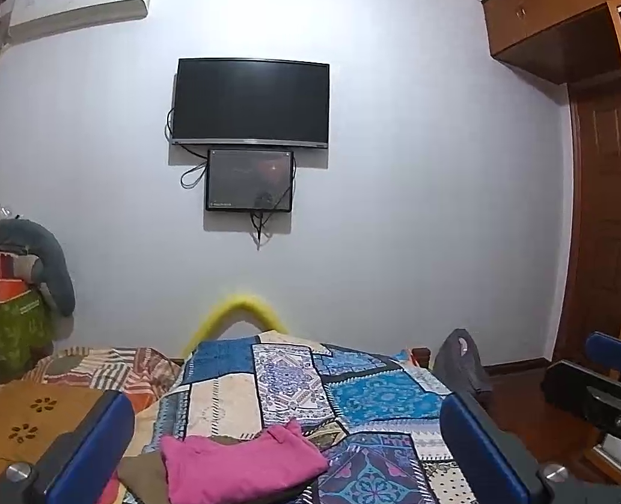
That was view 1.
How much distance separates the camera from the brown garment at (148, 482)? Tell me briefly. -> Looks like 0.47m.
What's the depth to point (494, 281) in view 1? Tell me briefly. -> Approximately 2.08m.
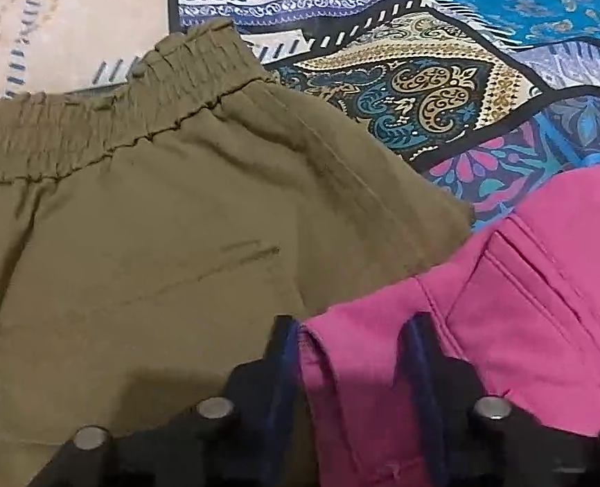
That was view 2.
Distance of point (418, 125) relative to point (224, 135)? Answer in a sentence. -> I get 0.08m.
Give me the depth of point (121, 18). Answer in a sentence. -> It's roughly 0.22m from the lens.
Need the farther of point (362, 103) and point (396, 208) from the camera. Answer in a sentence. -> Point (362, 103) sits farther back.
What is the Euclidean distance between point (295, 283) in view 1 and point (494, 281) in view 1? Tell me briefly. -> Approximately 1.24m.
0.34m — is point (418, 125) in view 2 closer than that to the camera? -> Yes
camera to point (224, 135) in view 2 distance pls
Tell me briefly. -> 0.16m.
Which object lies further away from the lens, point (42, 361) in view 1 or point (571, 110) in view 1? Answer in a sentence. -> It's point (571, 110) in view 1.
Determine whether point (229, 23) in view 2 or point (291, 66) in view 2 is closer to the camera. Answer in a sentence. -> That's point (229, 23) in view 2.
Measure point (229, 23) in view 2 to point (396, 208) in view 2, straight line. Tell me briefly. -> roughly 0.13m
